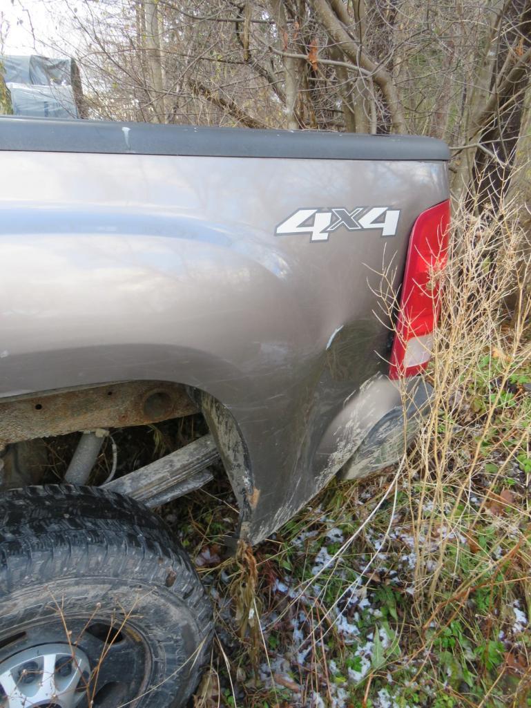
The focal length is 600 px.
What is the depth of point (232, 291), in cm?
142.4
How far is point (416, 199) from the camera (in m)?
1.636
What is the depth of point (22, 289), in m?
1.282
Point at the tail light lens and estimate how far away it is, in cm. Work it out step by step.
Position in the image: (420, 292)
Edges: (403, 376), (438, 204)
Size in the image = sqrt((438 - 403)^2 + (376 - 204)^2) = 176 px
Physical size ≈ 50.2 cm
Depth = focal length * physical size / size in the image = 600 * 50.2 / 176 = 171.1 cm
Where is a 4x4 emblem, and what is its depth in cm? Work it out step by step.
Position in the image: (340, 219)
Edges: (275, 229), (399, 215)
Size in the image = sqrt((399 - 275)^2 + (229 - 215)^2) = 125 px
Physical size ≈ 31.8 cm
Depth = focal length * physical size / size in the image = 600 * 31.8 / 125 = 152.6 cm
